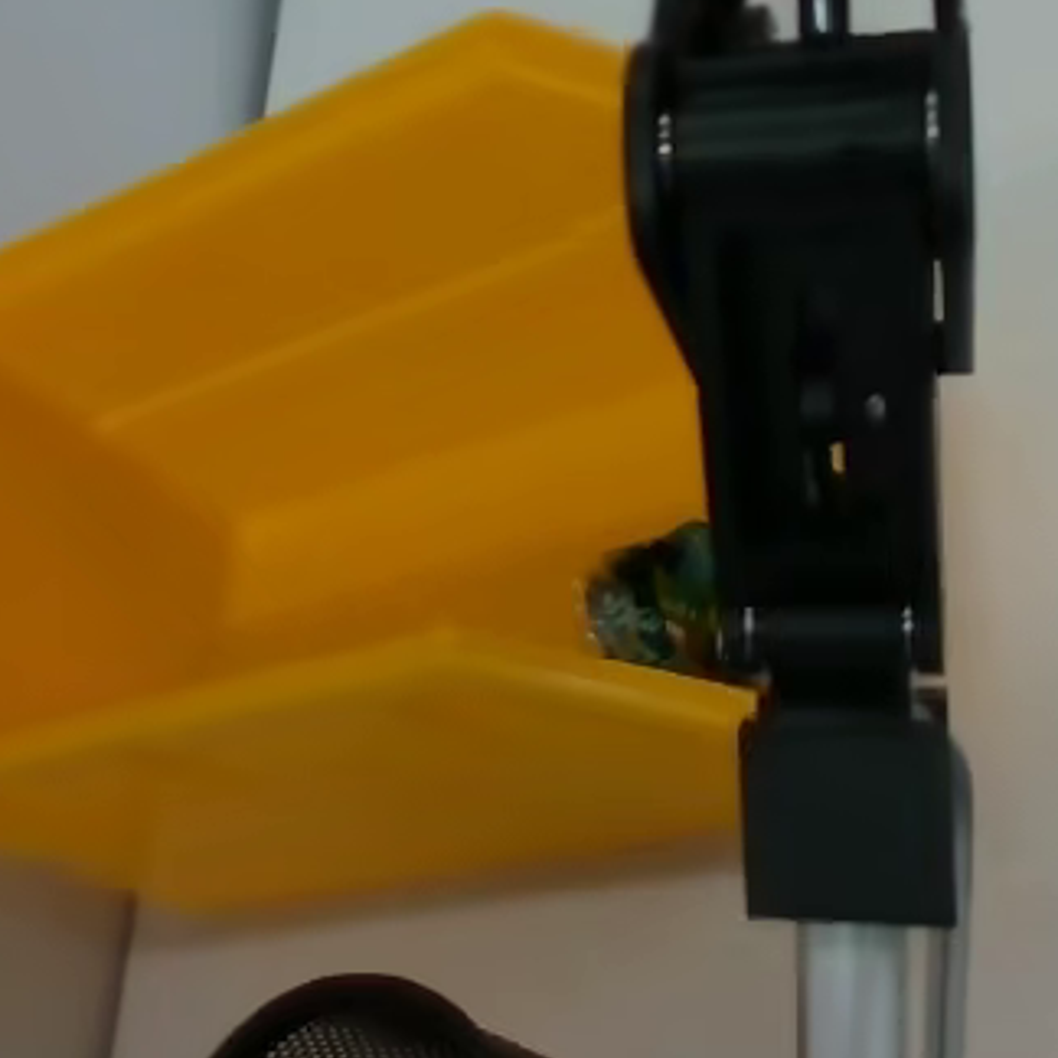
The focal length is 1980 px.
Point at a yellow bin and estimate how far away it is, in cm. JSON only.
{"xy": [256, 462], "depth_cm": 52.5}
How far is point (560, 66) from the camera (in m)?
0.393
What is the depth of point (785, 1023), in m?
0.385
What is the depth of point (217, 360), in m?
0.487
